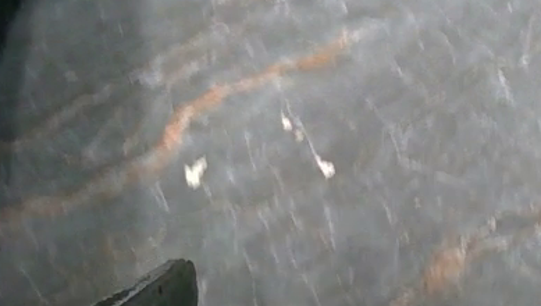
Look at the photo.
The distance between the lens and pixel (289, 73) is 24.2 cm.
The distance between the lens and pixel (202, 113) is 23.9 cm.
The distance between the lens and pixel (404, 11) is 24.9 cm.
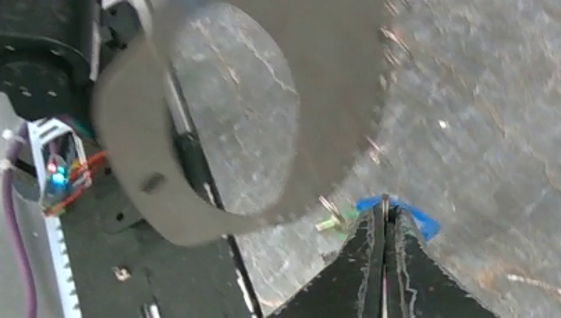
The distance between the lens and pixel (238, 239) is 41.8 cm.
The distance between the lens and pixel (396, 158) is 39.4 cm.
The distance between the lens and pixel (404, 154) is 39.2 cm.
